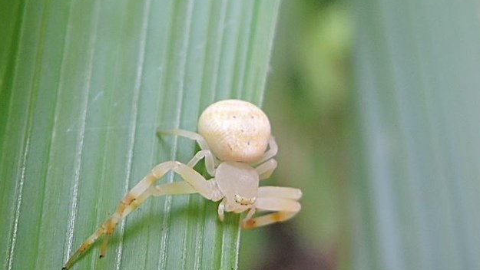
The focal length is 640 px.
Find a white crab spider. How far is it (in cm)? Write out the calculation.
Location: (229, 168)
Opposite edges: (64, 265), (276, 147)
Span in pixels = sqrt((276 - 64)**2 + (265 - 147)**2) = 243 px
Real span ~ 1.2 cm
Depth = focal length * real span / span in pixels = 640 * 1.2 / 243 = 3.2 cm
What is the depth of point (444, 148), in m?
0.041
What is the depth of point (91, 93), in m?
0.028
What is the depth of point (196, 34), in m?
0.030
